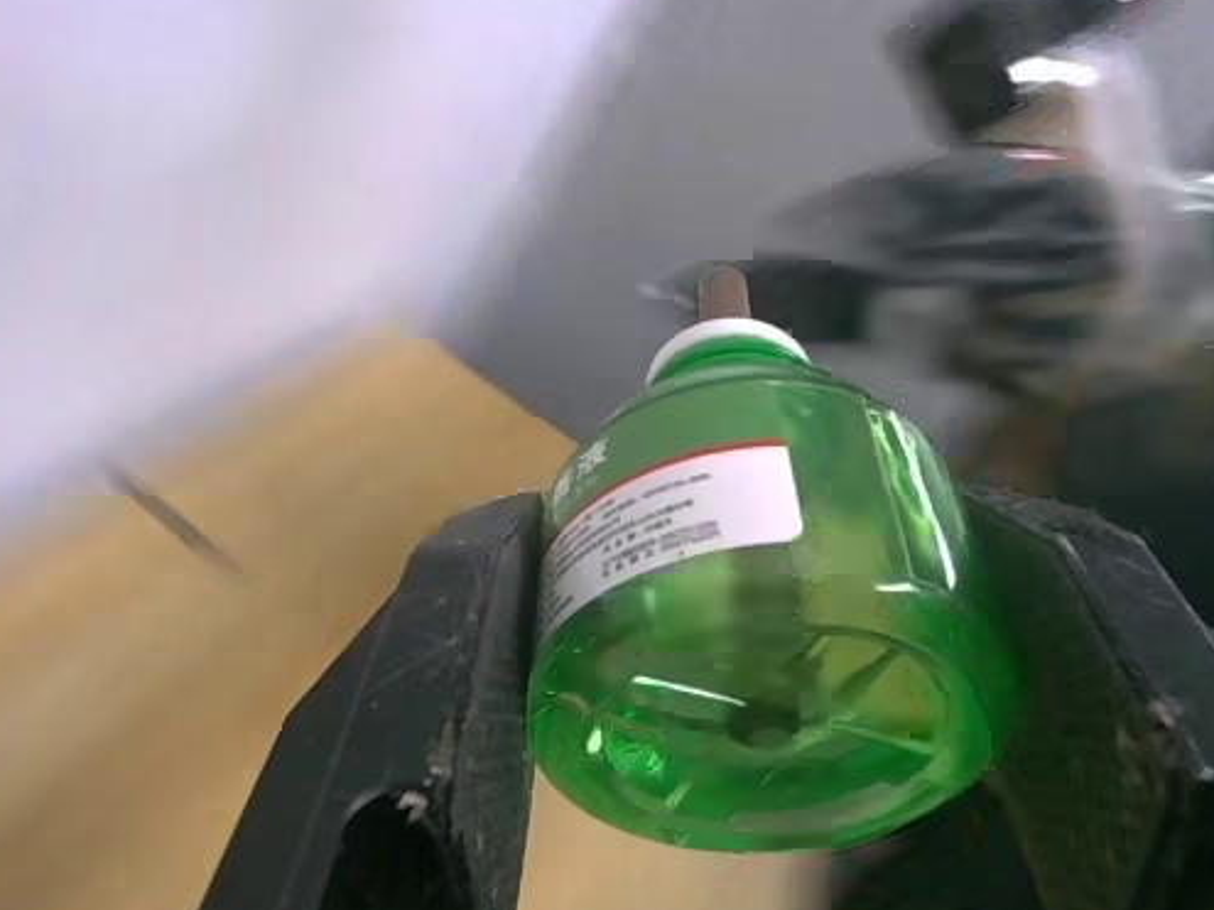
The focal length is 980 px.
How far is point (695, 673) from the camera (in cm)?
7.5
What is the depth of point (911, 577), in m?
0.073
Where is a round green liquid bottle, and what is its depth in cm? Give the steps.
Location: (776, 665)
Endpoints: (546, 567), (988, 608)
Size in pixels = √((988 - 546)² + (608 - 567)²) = 444 px
Actual size ≈ 3.6 cm
Distance = focal length · actual size / size in pixels = 980 · 3.6 / 444 = 7.9 cm
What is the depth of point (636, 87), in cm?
65.8
